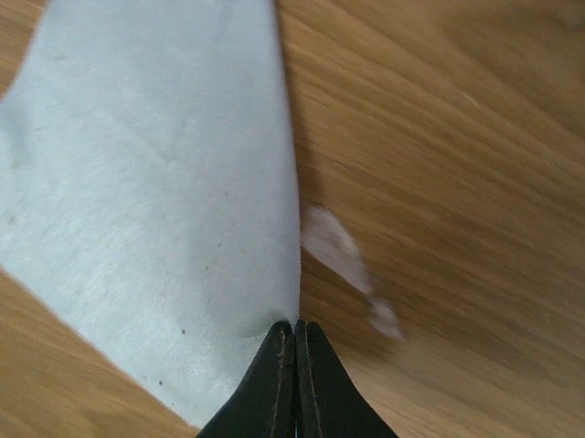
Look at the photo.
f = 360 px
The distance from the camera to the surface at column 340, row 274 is 10.5 centimetres.
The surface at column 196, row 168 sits 9.8 centimetres from the camera.
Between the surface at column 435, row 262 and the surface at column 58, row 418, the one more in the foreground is the surface at column 435, row 262.
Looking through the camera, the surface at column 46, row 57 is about 10.3 centimetres away.
